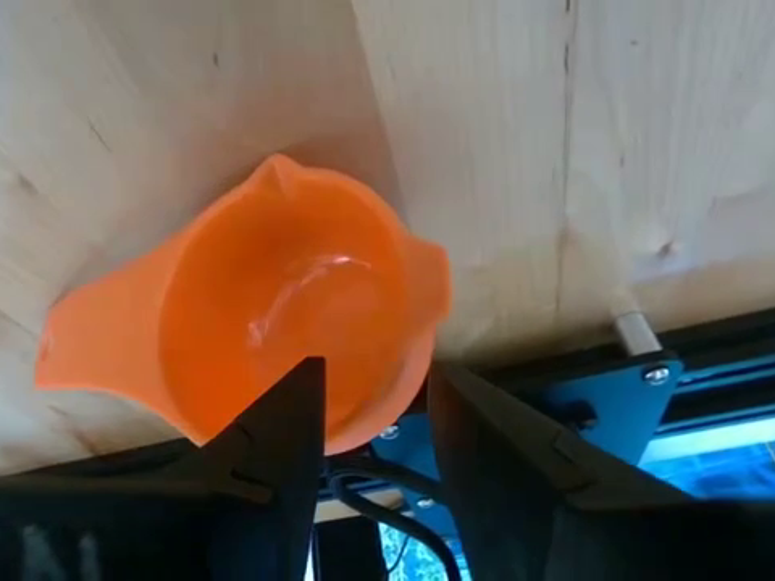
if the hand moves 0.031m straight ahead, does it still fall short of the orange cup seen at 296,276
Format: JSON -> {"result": true}
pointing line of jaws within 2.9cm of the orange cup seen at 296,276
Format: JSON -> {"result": true}
